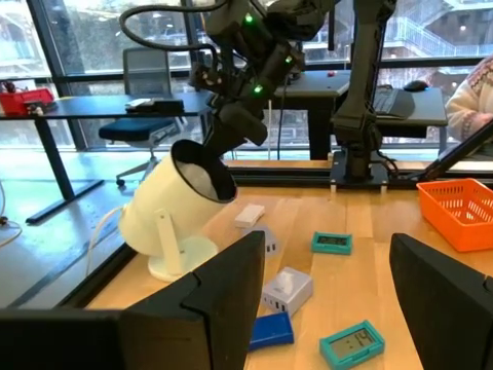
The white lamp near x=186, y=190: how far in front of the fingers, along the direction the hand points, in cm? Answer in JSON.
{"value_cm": 28.6}
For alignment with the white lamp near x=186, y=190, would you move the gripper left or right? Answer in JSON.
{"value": "left"}
